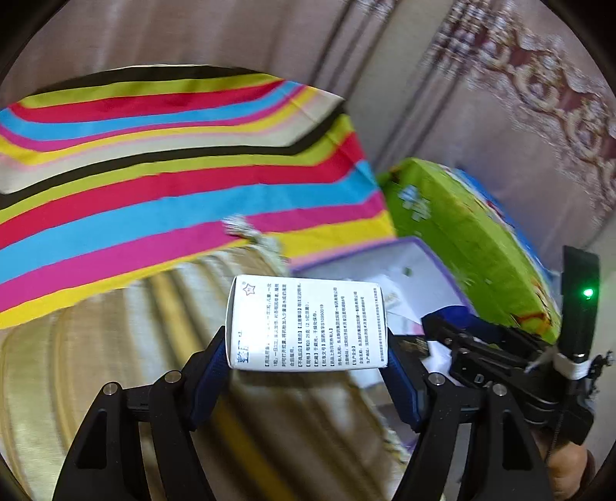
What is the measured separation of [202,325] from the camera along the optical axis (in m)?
0.12

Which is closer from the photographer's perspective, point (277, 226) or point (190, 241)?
point (190, 241)

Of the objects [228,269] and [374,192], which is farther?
[374,192]

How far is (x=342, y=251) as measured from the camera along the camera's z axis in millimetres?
311

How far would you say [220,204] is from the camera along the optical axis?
290mm

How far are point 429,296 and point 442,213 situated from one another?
0.729ft

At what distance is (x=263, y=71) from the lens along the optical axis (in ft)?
1.74

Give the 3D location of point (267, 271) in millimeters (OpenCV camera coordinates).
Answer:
(-28, 5, 179)

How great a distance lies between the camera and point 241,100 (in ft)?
1.76

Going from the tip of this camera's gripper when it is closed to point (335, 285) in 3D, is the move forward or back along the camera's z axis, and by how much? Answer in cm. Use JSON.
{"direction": "back", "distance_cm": 3.2}

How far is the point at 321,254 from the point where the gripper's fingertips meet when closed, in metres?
0.17

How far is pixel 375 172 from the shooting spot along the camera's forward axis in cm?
105.0

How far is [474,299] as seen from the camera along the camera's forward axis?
48.3 cm

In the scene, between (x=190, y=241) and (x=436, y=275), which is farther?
(x=436, y=275)

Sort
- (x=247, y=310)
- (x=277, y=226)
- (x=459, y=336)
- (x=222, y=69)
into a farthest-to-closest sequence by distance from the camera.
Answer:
(x=222, y=69), (x=277, y=226), (x=459, y=336), (x=247, y=310)

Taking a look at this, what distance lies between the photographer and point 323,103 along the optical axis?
0.45 m

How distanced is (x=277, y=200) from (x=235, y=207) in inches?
2.66

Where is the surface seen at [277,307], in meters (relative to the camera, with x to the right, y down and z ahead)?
(-0.011, 0.017, 0.091)

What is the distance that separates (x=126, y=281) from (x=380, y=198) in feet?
1.35

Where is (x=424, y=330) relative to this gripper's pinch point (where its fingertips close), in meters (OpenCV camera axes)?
(0.099, 0.020, 0.041)

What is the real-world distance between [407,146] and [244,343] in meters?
1.08

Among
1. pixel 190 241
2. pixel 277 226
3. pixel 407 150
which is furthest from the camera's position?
pixel 407 150

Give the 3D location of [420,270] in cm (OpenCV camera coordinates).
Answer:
(22.6, 1.3, 42.1)

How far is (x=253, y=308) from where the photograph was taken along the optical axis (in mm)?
90

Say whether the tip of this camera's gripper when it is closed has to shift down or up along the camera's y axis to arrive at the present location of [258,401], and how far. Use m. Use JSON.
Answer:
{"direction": "down", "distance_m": 0.034}

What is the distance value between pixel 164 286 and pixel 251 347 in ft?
0.27

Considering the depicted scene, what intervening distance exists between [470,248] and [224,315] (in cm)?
55.9
